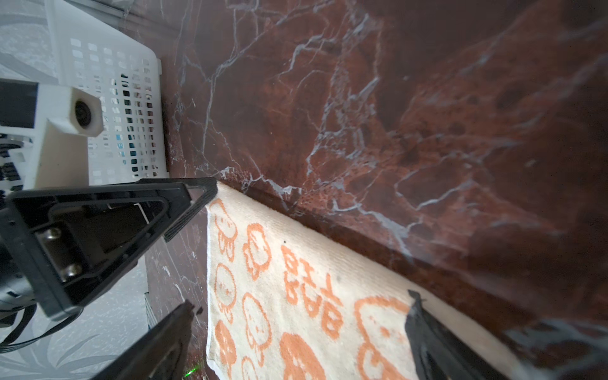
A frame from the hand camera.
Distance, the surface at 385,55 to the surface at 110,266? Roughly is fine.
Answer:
About 7 in
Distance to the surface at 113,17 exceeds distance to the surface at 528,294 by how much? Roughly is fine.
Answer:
About 15 in
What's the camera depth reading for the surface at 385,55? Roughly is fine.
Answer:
About 4 in
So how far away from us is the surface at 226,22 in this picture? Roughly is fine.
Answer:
About 7 in
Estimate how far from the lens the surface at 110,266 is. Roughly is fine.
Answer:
About 5 in
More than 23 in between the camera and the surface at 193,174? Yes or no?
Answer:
No
